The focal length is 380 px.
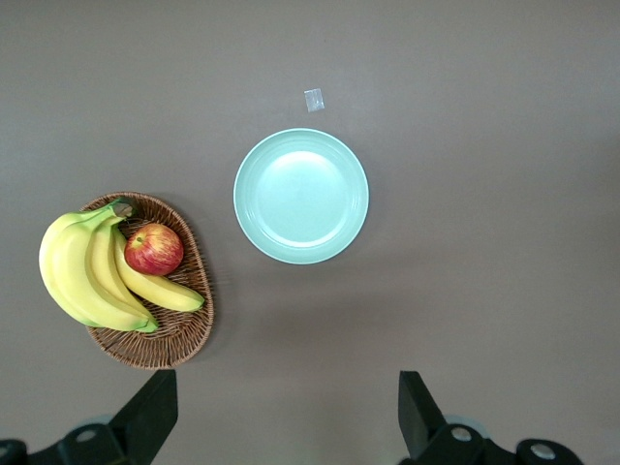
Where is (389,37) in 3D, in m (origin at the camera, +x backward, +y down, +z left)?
(-0.535, -0.286, -0.110)

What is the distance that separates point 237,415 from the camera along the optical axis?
2.073ft

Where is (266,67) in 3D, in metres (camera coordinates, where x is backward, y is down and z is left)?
(-0.545, -0.247, 0.067)

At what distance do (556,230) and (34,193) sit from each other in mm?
812

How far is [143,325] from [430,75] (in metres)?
0.550

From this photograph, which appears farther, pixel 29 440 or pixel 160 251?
pixel 29 440

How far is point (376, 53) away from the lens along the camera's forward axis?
1.767 feet

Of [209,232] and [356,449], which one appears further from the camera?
[356,449]

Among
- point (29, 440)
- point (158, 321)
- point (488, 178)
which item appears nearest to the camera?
point (488, 178)

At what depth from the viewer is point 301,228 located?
573 millimetres

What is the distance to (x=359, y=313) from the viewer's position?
59.9 centimetres

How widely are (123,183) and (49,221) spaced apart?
13.8 cm

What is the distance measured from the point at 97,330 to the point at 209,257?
8.49 inches

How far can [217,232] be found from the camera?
1.916 ft

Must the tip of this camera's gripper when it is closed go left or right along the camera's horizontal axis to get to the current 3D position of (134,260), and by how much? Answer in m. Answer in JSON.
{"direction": "left", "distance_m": 0.240}

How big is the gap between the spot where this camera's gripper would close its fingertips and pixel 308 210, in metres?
0.418

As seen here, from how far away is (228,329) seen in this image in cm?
60.8

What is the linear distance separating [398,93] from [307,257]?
27.5cm

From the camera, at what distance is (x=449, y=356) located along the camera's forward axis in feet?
1.990

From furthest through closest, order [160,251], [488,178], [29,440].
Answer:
1. [29,440]
2. [488,178]
3. [160,251]

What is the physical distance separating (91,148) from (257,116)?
26.0 cm

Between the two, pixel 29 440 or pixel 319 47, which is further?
pixel 29 440

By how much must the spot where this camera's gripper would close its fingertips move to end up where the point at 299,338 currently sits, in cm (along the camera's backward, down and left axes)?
(-44.4, 10.3, 1.1)

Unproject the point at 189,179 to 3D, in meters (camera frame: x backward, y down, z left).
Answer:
(-0.572, -0.087, 0.189)

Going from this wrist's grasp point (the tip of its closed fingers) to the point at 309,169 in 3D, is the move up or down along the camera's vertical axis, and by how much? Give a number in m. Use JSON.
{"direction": "up", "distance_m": 0.163}

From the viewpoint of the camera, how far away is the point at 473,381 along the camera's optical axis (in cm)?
61.2

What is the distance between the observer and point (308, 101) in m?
0.551
